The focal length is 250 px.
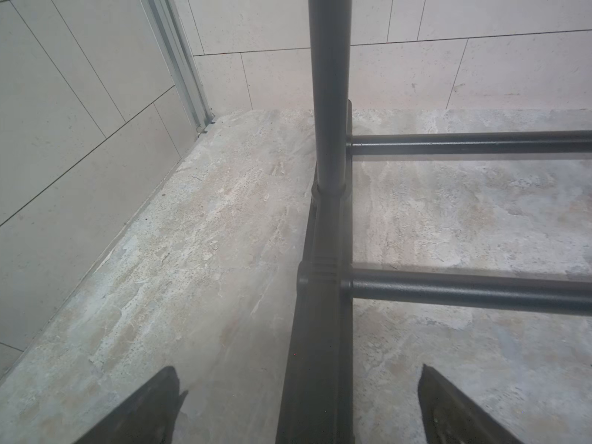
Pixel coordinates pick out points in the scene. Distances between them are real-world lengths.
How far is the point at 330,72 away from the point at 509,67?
33.9 cm

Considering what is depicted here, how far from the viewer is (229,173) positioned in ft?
0.978

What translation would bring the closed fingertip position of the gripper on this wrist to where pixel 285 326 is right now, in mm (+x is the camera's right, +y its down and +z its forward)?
(-8, 13, 75)

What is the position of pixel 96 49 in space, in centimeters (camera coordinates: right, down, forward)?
(-21.0, -17.0, 27.1)

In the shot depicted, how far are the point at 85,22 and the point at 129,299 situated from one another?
26.6 cm

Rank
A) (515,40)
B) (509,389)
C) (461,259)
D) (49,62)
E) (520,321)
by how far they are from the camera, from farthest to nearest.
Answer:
(515,40) > (49,62) > (461,259) > (520,321) > (509,389)

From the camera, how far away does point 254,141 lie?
34.3 centimetres

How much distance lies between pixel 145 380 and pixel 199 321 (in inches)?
1.74

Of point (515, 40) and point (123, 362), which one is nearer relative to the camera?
point (123, 362)

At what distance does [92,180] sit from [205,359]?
234mm

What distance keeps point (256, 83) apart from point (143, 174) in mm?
213

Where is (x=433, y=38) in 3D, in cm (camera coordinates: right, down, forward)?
(17.5, -21.9, 32.4)

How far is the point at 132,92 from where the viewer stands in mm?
311

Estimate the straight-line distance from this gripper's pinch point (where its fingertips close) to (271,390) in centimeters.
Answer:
6.7

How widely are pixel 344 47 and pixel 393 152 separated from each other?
0.452ft

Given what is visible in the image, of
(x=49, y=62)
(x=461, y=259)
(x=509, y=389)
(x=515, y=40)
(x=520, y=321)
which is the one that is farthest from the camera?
(x=515, y=40)

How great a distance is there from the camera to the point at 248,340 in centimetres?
16.5

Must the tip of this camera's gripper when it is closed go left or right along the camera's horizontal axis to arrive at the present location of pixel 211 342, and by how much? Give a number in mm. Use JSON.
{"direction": "left", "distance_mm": 59}

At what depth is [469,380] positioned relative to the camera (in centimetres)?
13.7

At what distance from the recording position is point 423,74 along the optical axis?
347 mm

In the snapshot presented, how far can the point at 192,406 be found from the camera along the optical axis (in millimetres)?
144

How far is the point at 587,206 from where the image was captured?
8.06 inches

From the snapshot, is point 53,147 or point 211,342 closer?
point 211,342

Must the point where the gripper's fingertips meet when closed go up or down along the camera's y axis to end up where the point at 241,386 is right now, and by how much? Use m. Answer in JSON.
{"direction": "down", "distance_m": 0.040}

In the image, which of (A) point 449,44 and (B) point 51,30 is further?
(A) point 449,44

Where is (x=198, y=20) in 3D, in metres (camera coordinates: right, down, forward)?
(-0.139, -0.268, 0.368)

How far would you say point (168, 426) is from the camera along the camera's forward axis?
0.277ft
